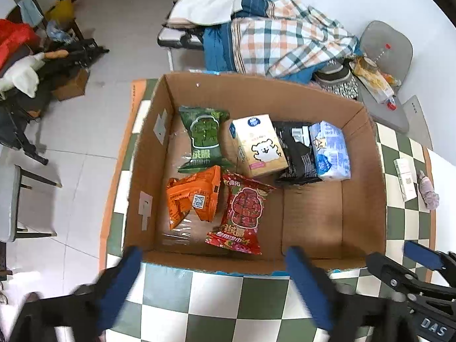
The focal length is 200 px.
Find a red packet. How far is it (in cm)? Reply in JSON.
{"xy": [243, 215], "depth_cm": 28.2}
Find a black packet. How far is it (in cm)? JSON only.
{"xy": [297, 154], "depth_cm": 31.0}
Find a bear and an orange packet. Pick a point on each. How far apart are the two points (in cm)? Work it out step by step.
Bear: pixel (259, 146), depth ~ 29.1 cm
Orange packet: pixel (193, 197), depth ~ 25.9 cm
Gap across the image ~ 12.0 cm
Depth gap = 29.1 - 25.9 = 3.2 cm
Straight-line distance = sqrt(gap across the image**2 + depth gap**2) = sqrt(12.0**2 + 3.2**2) = 12.4 cm
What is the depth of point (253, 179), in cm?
29.4
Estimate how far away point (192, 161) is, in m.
0.284
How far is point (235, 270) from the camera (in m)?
0.201
